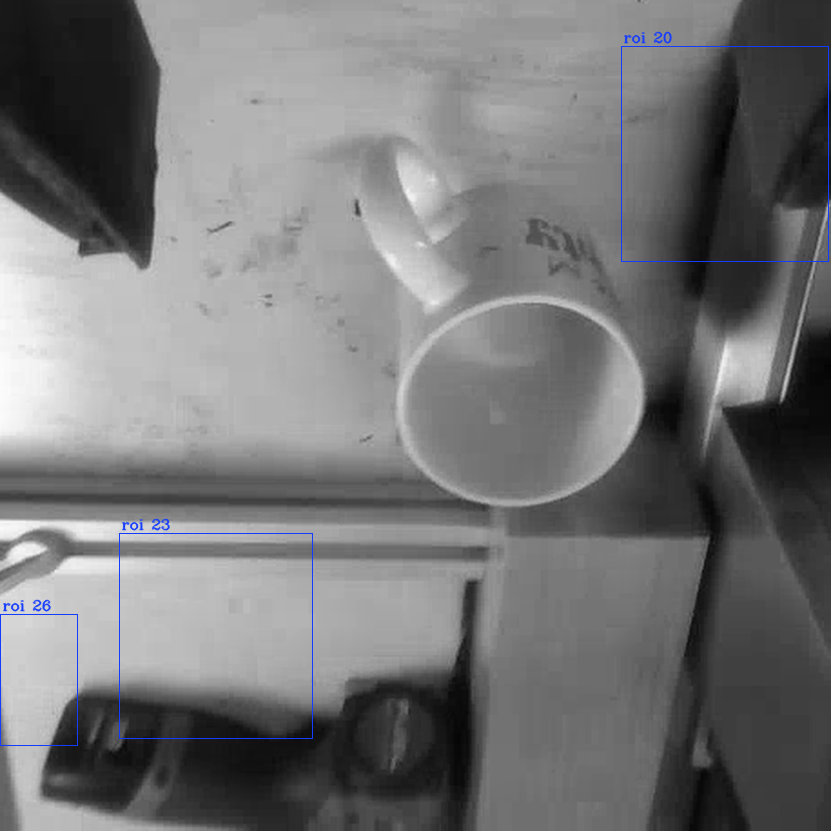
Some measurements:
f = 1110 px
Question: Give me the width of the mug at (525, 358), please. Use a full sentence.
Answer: To grasp the mug at (525, 358), the gripper must open about 6.9 cm.

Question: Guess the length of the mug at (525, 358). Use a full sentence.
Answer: End to end, the mug at (525, 358) spans about 11.7 cm.

